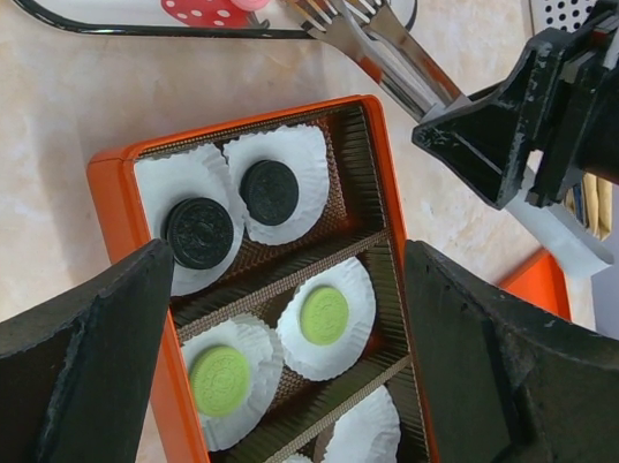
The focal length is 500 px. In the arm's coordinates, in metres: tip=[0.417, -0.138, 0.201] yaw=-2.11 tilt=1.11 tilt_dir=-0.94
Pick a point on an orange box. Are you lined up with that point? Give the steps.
Orange box: pixel (344, 114)
Where the gripper would land if lowered straight down: (94, 244)
Gap right in the picture ≈ 0.172 m
Gap up in the picture ≈ 0.097 m
Picture right, in the arm's axes = (cos(yaw), sin(yaw)) = (cos(-2.11), sin(-2.11)) = (-0.513, -0.858)
Picture up, in the arm's axes = (-sin(yaw), cos(yaw)) = (0.858, -0.513)
Move = gap right · picture right + gap up · picture up = 0.172 · (-0.513, -0.858) + 0.097 · (0.858, -0.513) = (-0.005, -0.197) m
New position = tip + move = (0.417, -0.138) + (-0.005, -0.197) = (0.412, -0.335) m
Distance to move = √((-0.005)² + (-0.197)²) = 0.197 m
Lined up (within 0.02 m)? 0.197 ≥ 0.02, so no
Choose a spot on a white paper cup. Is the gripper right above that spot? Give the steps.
White paper cup: pixel (323, 350)
Where the gripper would land if lowered straight down: (94, 244)
Gap right in the picture ≈ 0.175 m
Gap up in the picture ≈ -0.083 m
Picture right, in the arm's axes = (cos(yaw), sin(yaw)) = (cos(-2.11), sin(-2.11)) = (-0.513, -0.858)
Picture up, in the arm's axes = (-sin(yaw), cos(yaw)) = (0.858, -0.513)
Move = gap right · picture right + gap up · picture up = 0.175 · (-0.513, -0.858) + (-0.083) · (0.858, -0.513) = (-0.161, -0.108) m
New position = tip + move = (0.417, -0.138) + (-0.161, -0.108) = (0.256, -0.246) m
Distance to move = √((-0.161)² + (-0.108)²) = 0.194 m
Lined up (within 0.02 m)? 0.194 ≥ 0.02, so no
